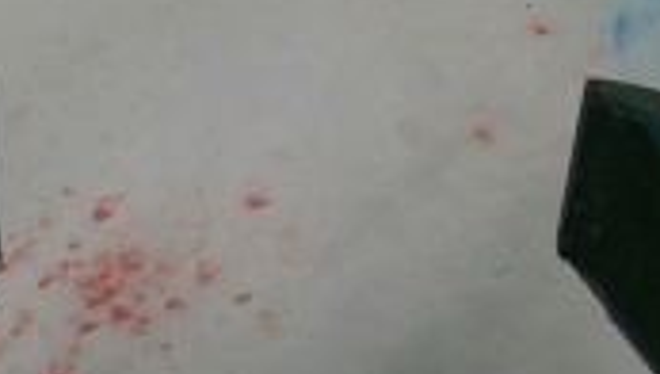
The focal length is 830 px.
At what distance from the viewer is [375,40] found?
183mm

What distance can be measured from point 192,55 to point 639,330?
0.122 meters

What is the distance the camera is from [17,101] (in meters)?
0.190

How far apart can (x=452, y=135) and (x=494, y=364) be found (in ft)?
0.156

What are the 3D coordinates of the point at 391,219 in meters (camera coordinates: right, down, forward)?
(0.011, 0.006, 0.157)

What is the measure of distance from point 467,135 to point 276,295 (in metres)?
0.049

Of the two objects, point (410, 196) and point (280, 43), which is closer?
point (410, 196)

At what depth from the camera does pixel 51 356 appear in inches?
5.93

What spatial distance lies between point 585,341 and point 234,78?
0.091m

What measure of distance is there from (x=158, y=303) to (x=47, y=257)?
28 millimetres

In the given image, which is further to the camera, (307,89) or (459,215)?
(307,89)

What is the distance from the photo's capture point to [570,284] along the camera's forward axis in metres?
0.144

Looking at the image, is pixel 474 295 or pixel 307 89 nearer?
pixel 474 295

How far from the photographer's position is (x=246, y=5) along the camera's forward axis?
19.6 centimetres

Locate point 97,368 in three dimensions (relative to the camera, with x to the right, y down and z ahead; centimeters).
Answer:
(-4.3, 3.3, 14.8)

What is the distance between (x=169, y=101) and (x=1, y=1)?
0.221 feet

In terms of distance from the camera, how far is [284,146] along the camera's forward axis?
17.0cm

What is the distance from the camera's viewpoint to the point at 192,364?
0.479 ft

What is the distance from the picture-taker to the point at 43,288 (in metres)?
0.160

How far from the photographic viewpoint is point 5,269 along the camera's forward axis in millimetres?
164

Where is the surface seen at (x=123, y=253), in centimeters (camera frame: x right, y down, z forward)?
(-4.1, 1.3, 16.1)
